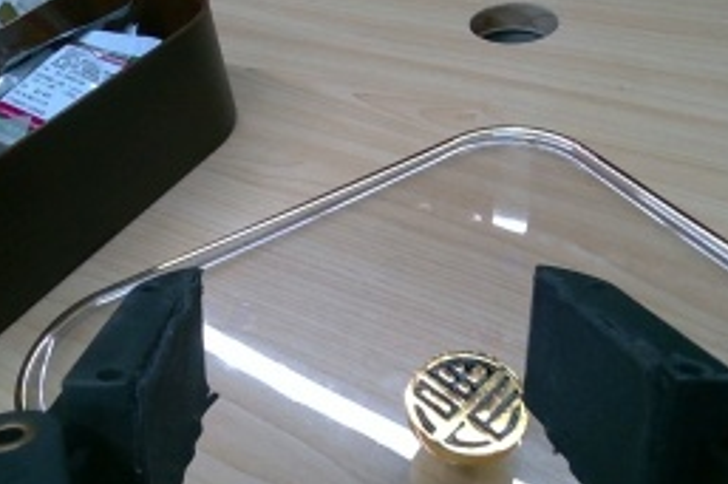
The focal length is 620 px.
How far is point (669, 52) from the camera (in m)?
0.32
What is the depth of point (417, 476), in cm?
18.6
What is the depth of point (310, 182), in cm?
28.7
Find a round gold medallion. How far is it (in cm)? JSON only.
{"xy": [465, 414], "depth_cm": 16.8}
